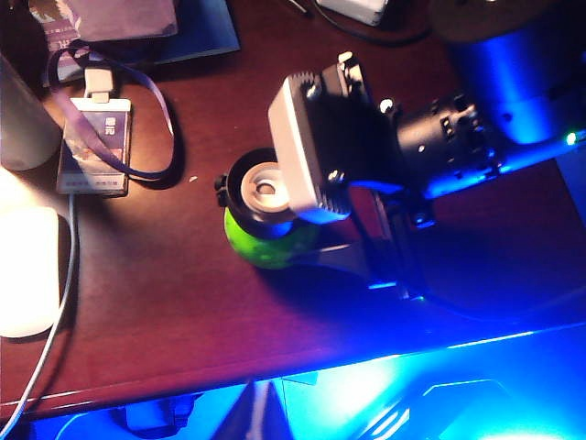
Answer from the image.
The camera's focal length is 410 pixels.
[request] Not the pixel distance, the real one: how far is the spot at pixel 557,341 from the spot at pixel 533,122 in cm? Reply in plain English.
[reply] The distance from the spot at pixel 557,341 to the spot at pixel 533,122 is 114.8 centimetres.
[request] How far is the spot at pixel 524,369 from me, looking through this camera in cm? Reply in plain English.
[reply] The spot at pixel 524,369 appears at a camera distance of 108.9 centimetres.
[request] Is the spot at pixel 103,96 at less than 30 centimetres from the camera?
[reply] no
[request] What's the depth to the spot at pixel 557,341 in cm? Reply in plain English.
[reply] The photo places the spot at pixel 557,341 at a depth of 112.3 centimetres.
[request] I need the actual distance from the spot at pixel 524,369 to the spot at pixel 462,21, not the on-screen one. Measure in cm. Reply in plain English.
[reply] A string stretched from the spot at pixel 524,369 to the spot at pixel 462,21 would measure 114.4 centimetres.
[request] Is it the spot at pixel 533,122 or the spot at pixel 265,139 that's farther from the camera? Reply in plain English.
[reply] Comparing the spot at pixel 265,139 and the spot at pixel 533,122, the more distant object is the spot at pixel 265,139.
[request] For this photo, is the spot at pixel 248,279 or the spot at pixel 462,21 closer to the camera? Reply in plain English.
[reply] Of the spot at pixel 248,279 and the spot at pixel 462,21, the one in front from the camera's view is the spot at pixel 462,21.
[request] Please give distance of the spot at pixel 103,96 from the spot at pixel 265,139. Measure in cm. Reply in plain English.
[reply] The spot at pixel 103,96 and the spot at pixel 265,139 are 17.0 centimetres apart.
